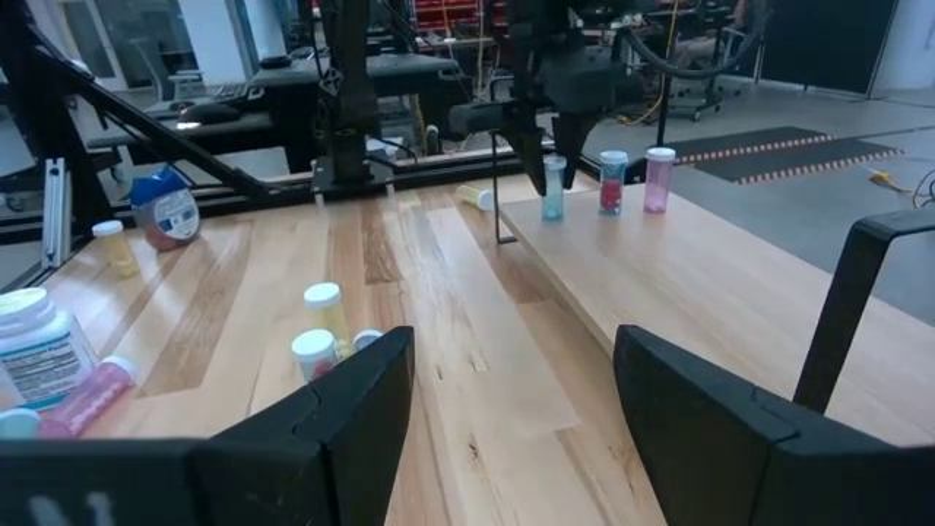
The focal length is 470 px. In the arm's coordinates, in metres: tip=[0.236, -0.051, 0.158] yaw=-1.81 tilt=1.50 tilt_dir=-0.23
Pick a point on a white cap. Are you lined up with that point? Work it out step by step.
White cap: at (323, 294)
Spot straight below the gripper: below the image
Error right in the image ≈ -0.131 m
Error up in the image ≈ 0.217 m
Image right, in the arm's axes = (cos(yaw), sin(yaw)) = (cos(-1.81), sin(-1.81)) = (-0.237, -0.972)
Image up, in the arm's axes = (-sin(yaw), cos(yaw)) = (0.972, -0.237)
Move = error right * image right + error up * image up = -0.131 * (-0.237, -0.972) + 0.217 * (0.972, -0.237) = (0.242, 0.076) m
Target = tip + move = (0.236, -0.051) + (0.242, 0.076) = (0.478, 0.025) m
Distance to move = sqrt(0.242^2 + 0.076^2) = 0.254 m
Lined up (within 0.02 m)? 0.254 >= 0.02, so no
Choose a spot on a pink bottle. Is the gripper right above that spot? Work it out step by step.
Pink bottle: at (111, 379)
Spot straight below the gripper: below the image
Error right in the image ≈ -0.298 m
Error up in the image ≈ 0.193 m
Image right, in the arm's axes = (cos(yaw), sin(yaw)) = (cos(-1.81), sin(-1.81)) = (-0.237, -0.972)
Image up, in the arm's axes = (-sin(yaw), cos(yaw)) = (0.972, -0.237)
Move = error right * image right + error up * image up = -0.298 * (-0.237, -0.972) + 0.193 * (0.972, -0.237) = (0.258, 0.244) m
Target = tip + move = (0.236, -0.051) + (0.258, 0.244) = (0.494, 0.193) m
Distance to move = sqrt(0.258^2 + 0.244^2) = 0.355 m
Lined up (within 0.02 m)? 0.355 >= 0.02, so no
